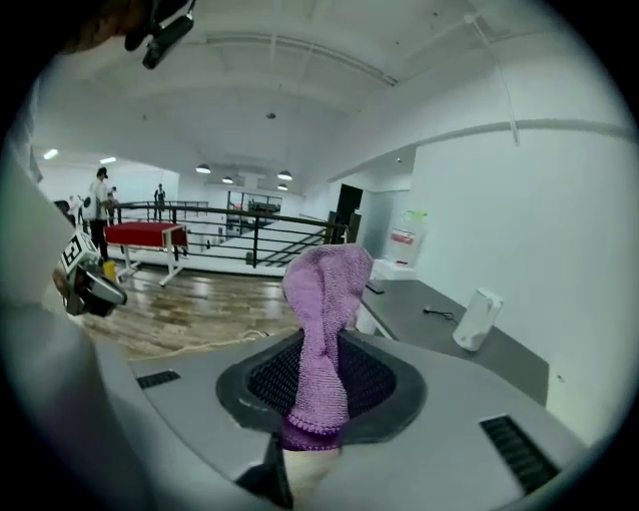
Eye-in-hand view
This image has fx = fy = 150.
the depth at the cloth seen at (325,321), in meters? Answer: 0.102m.
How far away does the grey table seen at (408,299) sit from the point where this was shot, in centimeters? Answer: 86.1cm.
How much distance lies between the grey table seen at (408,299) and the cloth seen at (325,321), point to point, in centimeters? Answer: 96.9cm.
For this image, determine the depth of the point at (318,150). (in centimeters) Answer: 417.8cm.
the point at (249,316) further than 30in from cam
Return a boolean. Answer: True
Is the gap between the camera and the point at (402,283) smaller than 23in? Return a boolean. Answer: False
